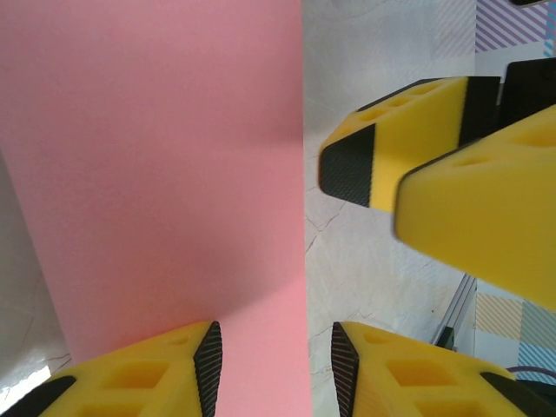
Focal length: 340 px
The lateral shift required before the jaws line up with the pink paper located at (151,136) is 4 centimeters to the left.
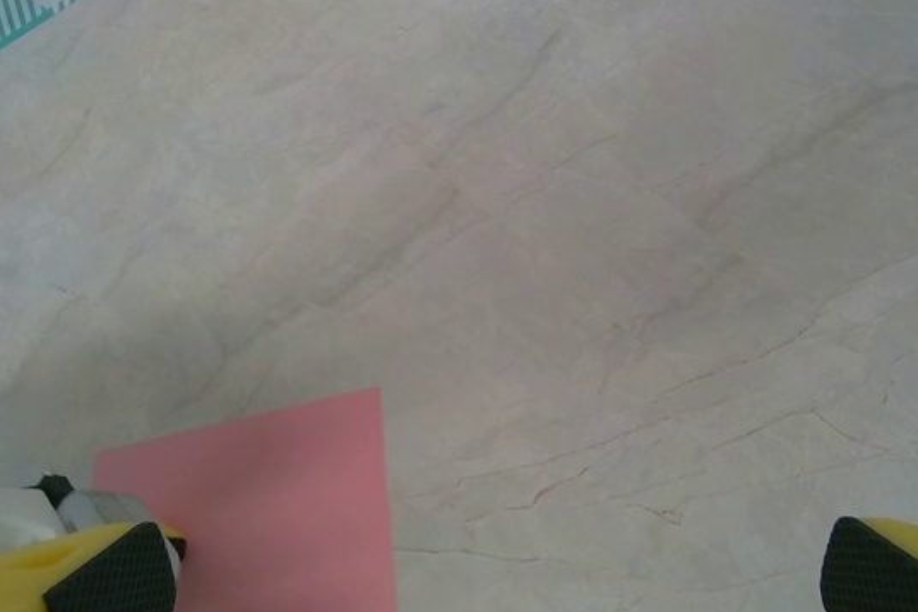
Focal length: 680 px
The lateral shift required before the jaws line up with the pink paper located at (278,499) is 10 centimeters to the left.
